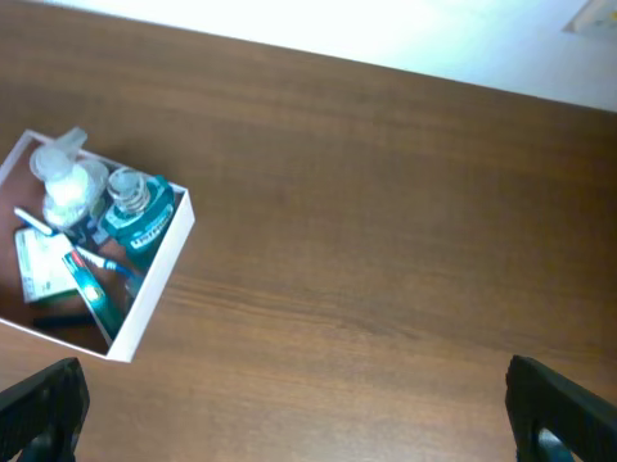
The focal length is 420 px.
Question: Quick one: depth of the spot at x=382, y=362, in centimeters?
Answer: 51.5 cm.

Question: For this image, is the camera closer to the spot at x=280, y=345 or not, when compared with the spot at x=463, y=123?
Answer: Yes.

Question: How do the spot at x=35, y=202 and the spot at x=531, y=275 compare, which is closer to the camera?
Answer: The spot at x=35, y=202.

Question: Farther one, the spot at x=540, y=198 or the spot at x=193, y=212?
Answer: The spot at x=540, y=198.

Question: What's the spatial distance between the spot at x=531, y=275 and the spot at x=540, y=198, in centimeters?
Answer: 12.6 cm.

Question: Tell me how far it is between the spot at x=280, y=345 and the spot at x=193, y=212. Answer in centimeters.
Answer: 20.4 cm.

